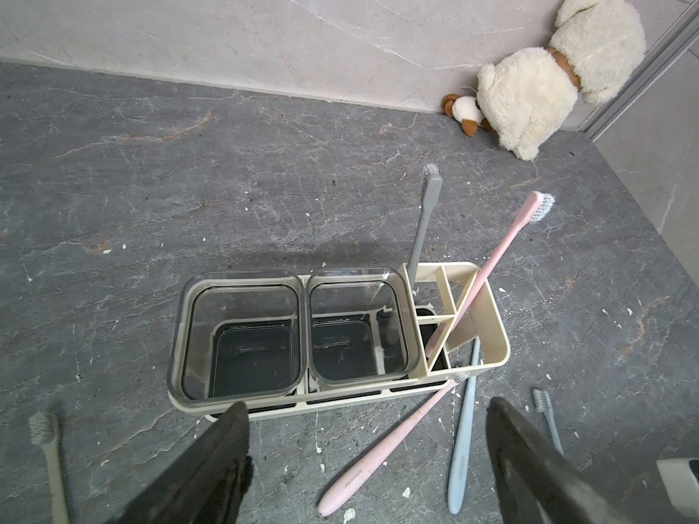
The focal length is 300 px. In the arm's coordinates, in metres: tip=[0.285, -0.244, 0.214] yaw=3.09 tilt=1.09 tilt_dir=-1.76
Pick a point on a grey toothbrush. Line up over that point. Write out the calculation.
Grey toothbrush: pixel (42, 422)
Spot straight below the gripper: (309, 451)
Error right in the picture ≈ -0.200 m
Error up in the picture ≈ 0.016 m
Picture right, in the arm's axes = (cos(yaw), sin(yaw)) = (cos(3.09), sin(3.09)) = (-0.999, 0.052)
Picture up, in the arm's axes = (-sin(yaw), cos(yaw)) = (-0.052, -0.999)
Move = error right * picture right + error up * picture up = -0.200 * (-0.999, 0.052) + 0.016 * (-0.052, -0.999) = (0.199, -0.026) m
New position = tip + move = (0.285, -0.244) + (0.199, -0.026) = (0.484, -0.270) m
Length of the move = sqrt(0.199^2 + (-0.026)^2) = 0.201 m
Lined up before moving (within 0.02 m)? 0.201 >= 0.02, so no
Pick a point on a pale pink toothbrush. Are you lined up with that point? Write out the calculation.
Pale pink toothbrush: pixel (538, 204)
Spot straight below the gripper: (309, 451)
Error right in the picture ≈ 0.124 m
Error up in the picture ≈ 0.128 m
Picture right, in the arm's axes = (cos(yaw), sin(yaw)) = (cos(3.09), sin(3.09)) = (-0.999, 0.052)
Picture up, in the arm's axes = (-sin(yaw), cos(yaw)) = (-0.052, -0.999)
Move = error right * picture right + error up * picture up = 0.124 * (-0.999, 0.052) + 0.128 * (-0.052, -0.999) = (-0.131, -0.121) m
New position = tip + move = (0.285, -0.244) + (-0.131, -0.121) = (0.154, -0.365) m
Length of the move = sqrt((-0.131)^2 + (-0.121)^2) = 0.178 m
Lined up (within 0.02 m)? 0.178 >= 0.02, so no
